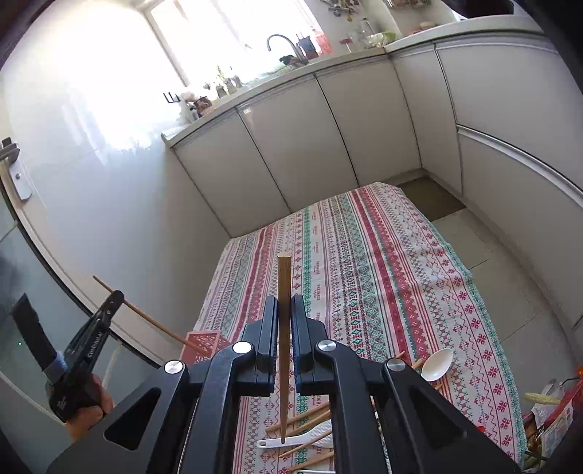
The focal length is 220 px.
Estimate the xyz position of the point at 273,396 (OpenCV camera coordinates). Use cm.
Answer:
(-1.8, 24.1, 30.2)

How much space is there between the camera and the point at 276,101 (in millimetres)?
878

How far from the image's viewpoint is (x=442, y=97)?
542mm

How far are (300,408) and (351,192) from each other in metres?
0.591

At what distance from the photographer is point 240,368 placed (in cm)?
7.4

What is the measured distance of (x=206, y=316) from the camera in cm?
52.7

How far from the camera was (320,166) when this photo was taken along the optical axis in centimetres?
107.0

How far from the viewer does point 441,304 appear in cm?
28.6

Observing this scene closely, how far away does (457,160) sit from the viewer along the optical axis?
0.660 meters

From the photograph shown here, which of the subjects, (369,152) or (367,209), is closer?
(367,209)

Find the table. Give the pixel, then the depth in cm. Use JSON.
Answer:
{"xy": [383, 255], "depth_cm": 43.4}

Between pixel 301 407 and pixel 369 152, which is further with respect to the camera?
pixel 369 152

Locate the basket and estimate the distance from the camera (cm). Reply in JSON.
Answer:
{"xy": [204, 345], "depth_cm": 35.4}

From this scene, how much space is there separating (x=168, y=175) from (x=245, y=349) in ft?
3.519

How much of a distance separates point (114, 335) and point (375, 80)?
4.414 feet

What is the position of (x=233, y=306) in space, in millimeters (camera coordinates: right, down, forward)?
(-122, 144, 516)

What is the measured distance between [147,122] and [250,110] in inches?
20.86

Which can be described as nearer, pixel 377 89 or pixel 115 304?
pixel 115 304

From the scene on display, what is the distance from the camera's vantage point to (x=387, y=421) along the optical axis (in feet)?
0.163
